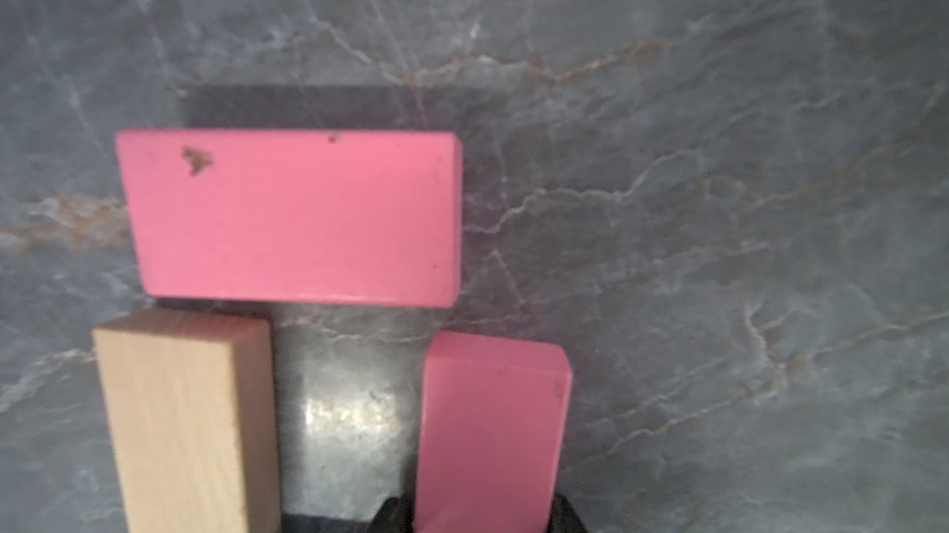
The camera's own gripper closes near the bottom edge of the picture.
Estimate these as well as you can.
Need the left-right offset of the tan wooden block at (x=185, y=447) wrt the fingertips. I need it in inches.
Left by 2.4 in
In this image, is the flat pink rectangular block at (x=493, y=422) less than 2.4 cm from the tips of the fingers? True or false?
False
